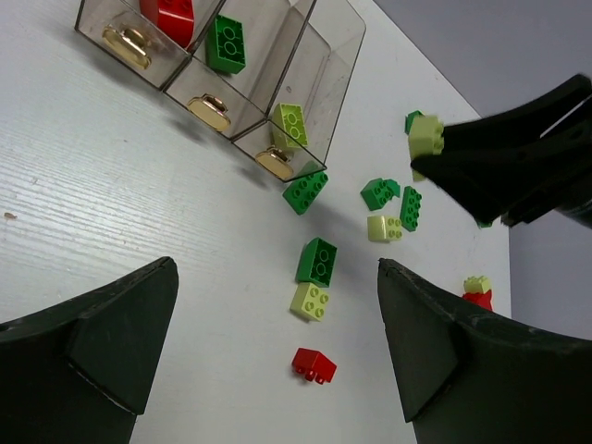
> What's the range from the camera to the green brick at (225,42)?
(A) 0.62 m
(B) 1.06 m
(C) 1.82 m
(D) 0.36 m
D
> How wide does the red lego at (309,363) measure?
(A) 0.24 m
(B) 0.08 m
(C) 0.04 m
(D) 0.13 m
C
> The pale yellow-green lego at (309,302) — how wide is it in reality?
0.04 m
> Estimate the true distance between the red lego at (309,363) and the green brick at (225,42).
(A) 0.33 m
(B) 0.16 m
A
